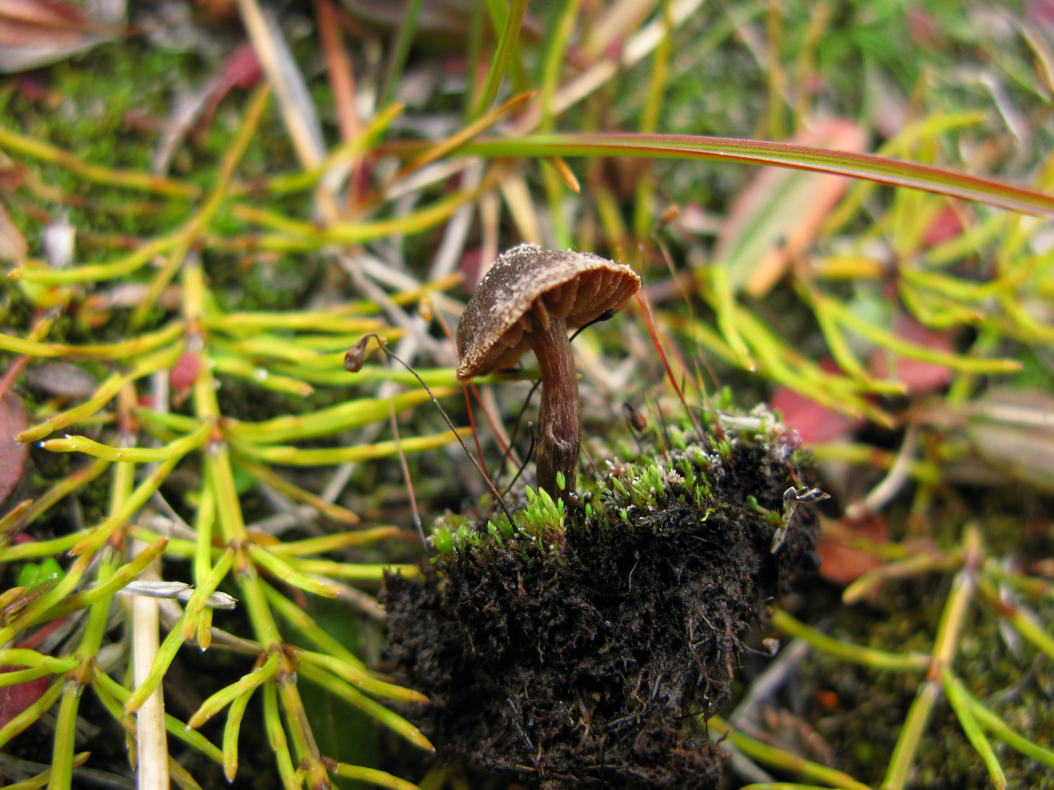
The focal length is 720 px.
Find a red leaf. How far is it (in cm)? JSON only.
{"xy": [813, 414], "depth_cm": 9.2}
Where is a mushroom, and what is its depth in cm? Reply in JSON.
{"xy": [542, 327], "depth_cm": 6.4}
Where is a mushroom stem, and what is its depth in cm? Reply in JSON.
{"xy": [556, 407], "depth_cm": 6.6}
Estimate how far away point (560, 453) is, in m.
0.07
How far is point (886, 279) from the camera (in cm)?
10.3
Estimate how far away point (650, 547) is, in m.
0.06
